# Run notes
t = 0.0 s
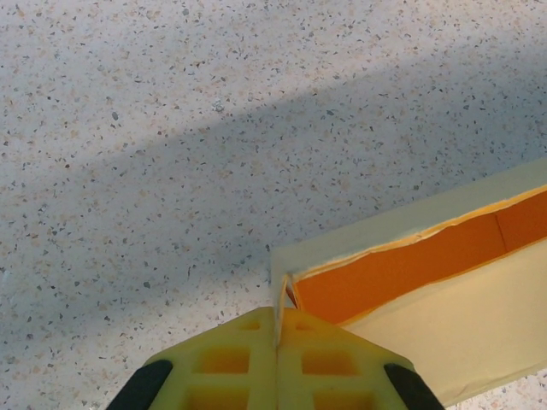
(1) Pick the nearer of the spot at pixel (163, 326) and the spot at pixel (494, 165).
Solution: spot at pixel (163, 326)
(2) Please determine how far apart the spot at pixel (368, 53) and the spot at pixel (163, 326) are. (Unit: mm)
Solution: 219
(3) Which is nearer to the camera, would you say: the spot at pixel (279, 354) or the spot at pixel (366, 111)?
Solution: spot at pixel (279, 354)
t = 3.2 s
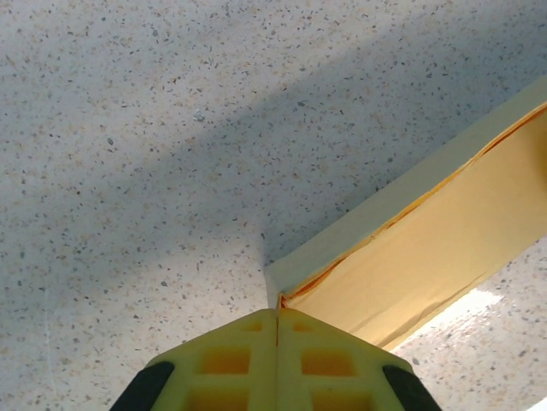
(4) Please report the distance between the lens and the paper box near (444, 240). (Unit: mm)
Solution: 223
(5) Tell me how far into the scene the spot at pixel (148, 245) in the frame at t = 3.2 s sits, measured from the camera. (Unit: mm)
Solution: 224
